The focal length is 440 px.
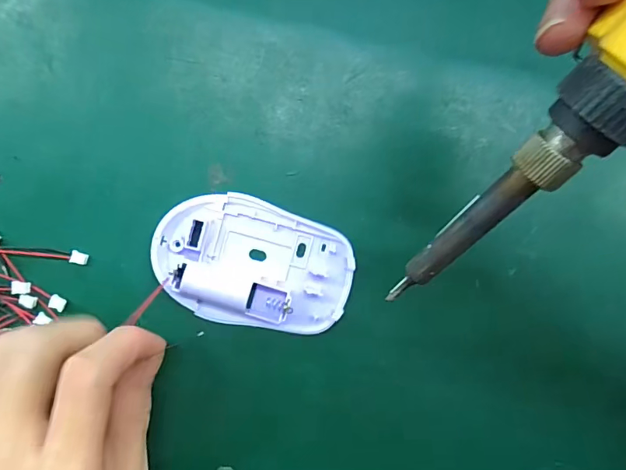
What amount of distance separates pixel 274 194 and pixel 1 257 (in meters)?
0.135

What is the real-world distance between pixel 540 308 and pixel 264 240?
6.24 inches

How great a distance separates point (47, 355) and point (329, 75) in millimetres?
176

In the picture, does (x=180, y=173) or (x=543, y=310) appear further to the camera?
(x=543, y=310)

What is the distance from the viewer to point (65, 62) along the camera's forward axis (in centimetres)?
20.9

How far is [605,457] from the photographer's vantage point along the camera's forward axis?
0.848ft

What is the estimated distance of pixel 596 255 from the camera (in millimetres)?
239

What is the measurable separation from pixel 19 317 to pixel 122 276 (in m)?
0.053

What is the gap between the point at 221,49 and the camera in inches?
8.53

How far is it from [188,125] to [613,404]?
0.916 ft

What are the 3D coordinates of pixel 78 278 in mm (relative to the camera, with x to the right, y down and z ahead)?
(-117, 21, 213)

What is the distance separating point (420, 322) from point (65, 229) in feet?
0.622

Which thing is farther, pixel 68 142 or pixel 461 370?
pixel 461 370

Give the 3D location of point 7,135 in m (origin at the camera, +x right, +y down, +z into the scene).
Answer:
(-0.149, -0.049, 0.207)

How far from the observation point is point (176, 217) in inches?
8.27

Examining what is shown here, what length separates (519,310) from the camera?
0.820ft

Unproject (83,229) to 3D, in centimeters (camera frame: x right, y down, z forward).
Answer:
(-11.4, -0.3, 21.2)

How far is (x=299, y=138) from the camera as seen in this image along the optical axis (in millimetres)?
223

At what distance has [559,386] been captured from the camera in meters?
0.256

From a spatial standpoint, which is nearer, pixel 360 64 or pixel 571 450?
pixel 360 64

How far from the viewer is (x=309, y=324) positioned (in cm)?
22.2
